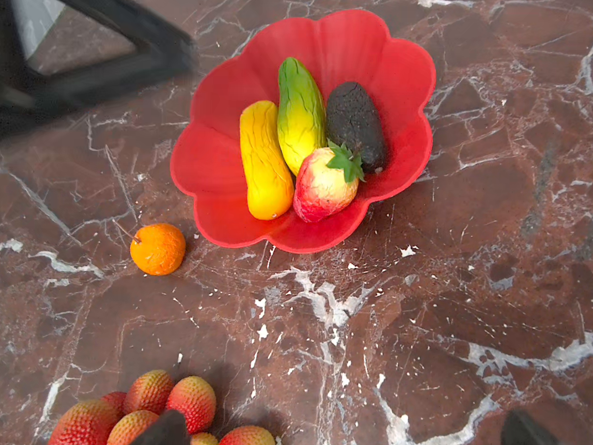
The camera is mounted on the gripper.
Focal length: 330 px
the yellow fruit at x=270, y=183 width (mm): 36
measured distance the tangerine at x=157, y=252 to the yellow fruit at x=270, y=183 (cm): 12.4
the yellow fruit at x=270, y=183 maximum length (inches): 4.6
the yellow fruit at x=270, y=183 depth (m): 0.292
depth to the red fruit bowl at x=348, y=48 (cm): 34.3
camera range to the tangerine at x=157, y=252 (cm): 30.7
